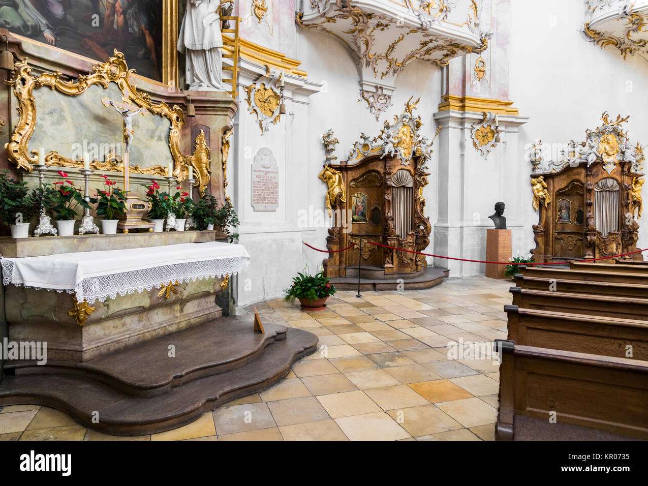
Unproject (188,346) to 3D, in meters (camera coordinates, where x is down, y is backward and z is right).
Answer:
(1.18, -4.93, -1.55)

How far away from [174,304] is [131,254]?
1.21 m

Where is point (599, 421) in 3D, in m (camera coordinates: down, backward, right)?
(1.14, -2.74, 1.76)

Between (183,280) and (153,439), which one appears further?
(183,280)

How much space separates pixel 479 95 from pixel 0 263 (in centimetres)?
1217

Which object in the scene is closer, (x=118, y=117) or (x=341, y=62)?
(x=118, y=117)

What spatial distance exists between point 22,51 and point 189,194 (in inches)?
105

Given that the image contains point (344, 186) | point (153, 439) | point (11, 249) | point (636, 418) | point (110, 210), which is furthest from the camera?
point (344, 186)

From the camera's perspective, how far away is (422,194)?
11.3 m

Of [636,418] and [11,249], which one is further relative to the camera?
[11,249]

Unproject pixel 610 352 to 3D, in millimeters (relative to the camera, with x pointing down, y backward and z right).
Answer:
(887, -3484, 2318)

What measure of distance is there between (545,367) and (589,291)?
2811 millimetres

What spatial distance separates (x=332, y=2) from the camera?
9.02 m

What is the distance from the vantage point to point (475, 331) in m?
6.50

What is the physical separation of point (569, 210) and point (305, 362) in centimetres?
1128

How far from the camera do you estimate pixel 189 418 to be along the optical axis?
145 inches

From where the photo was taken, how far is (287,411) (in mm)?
3879

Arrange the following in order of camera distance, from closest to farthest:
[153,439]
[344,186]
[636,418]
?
[636,418], [153,439], [344,186]

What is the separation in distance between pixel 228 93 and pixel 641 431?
6.51 metres

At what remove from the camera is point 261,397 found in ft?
13.8

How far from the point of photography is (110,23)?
5.78m

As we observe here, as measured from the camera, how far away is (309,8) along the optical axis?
949 cm

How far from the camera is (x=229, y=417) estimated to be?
3.79 metres
